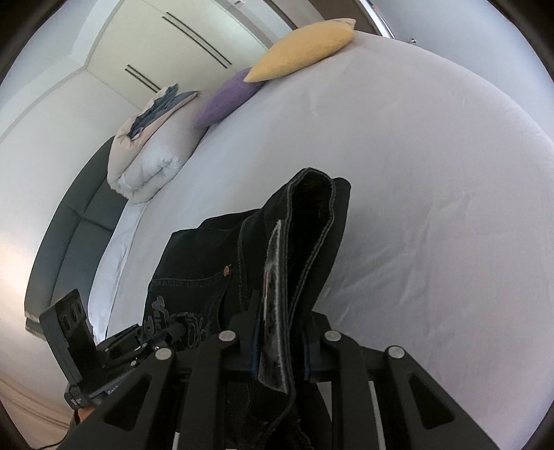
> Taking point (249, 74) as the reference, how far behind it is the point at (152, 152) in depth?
18.7 cm
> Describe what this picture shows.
A gripper with black fingers is at a dark piece of clothing on a bed covered with a pale sheet, with yellow and purple cushions and some bundled bedding farther back.
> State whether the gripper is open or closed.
Open, with its fingers apart.
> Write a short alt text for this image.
Dark garment at a black gripper over a pale bed.
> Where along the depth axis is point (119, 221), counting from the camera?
122.5 cm
